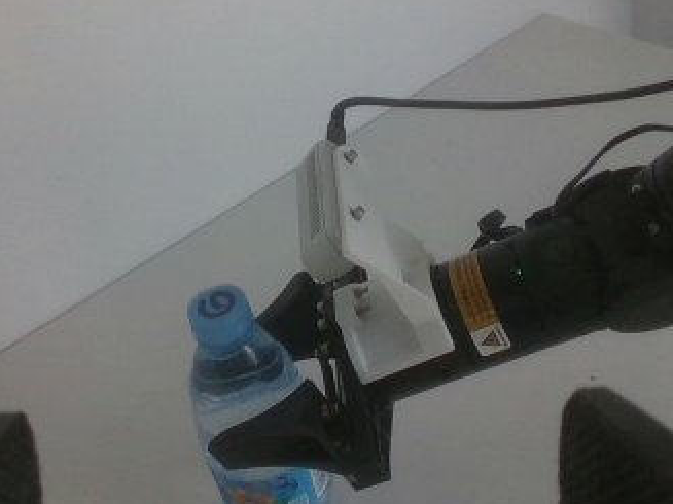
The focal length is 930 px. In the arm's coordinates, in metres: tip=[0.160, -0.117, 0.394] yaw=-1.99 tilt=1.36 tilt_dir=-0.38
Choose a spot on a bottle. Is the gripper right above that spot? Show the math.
Bottle: pixel (235, 381)
Spot straight below the gripper: below the image
Gap right in the image ≈ -0.070 m
Gap up in the image ≈ 0.258 m
Image right, in the arm's axes = (cos(yaw), sin(yaw)) = (cos(-1.99), sin(-1.99)) = (-0.407, -0.913)
Image up, in the arm's axes = (-sin(yaw), cos(yaw)) = (0.913, -0.407)
Move = gap right * image right + gap up * image up = -0.070 * (-0.407, -0.913) + 0.258 * (0.913, -0.407) = (0.264, -0.041) m
Target = tip + move = (0.160, -0.117) + (0.264, -0.041) = (0.424, -0.158) m
Distance to move = sqrt(0.264^2 + (-0.041)^2) = 0.267 m
Lined up (within 0.02 m)? 0.267 >= 0.02, so no
